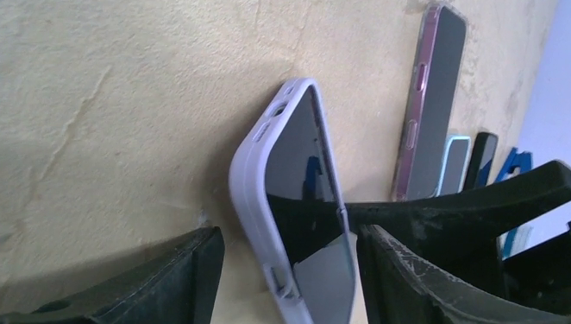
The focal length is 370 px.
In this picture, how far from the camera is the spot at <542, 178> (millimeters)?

170 millimeters

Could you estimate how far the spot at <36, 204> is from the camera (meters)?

0.103 meters

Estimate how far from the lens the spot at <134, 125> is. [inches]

4.7 inches

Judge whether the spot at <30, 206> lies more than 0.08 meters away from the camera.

yes

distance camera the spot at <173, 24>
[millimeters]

121 millimeters

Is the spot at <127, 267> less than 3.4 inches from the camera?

no

